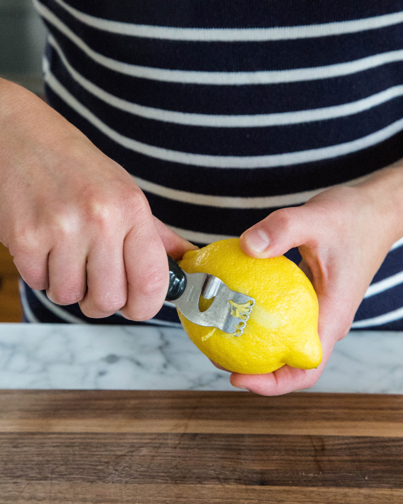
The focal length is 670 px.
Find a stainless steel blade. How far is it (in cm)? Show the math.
Pixel: (216, 307)
Edges: (185, 290), (246, 321)
Size in pixels = sqrt((246 - 185)**2 + (321 - 290)**2) = 68 px
Real size ~ 3.5 cm
Depth = focal length * real size / size in pixels = 670 * 3.5 / 68 = 34.5 cm
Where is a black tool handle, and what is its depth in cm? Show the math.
Pixel: (175, 281)
Edges: (171, 257), (175, 299)
Size in pixels = sqrt((175 - 171)**2 + (299 - 257)**2) = 42 px
Real size ~ 2.2 cm
Depth = focal length * real size / size in pixels = 670 * 2.2 / 42 = 35.1 cm
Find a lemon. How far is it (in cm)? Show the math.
Pixel: (267, 317)
Edges: (203, 247), (308, 368)
Size in pixels = sqrt((308 - 203)**2 + (368 - 247)**2) = 160 px
Real size ~ 8.3 cm
Depth = focal length * real size / size in pixels = 670 * 8.3 / 160 = 34.8 cm
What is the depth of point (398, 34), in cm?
38.8
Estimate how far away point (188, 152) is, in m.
0.423
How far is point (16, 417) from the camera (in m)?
0.380
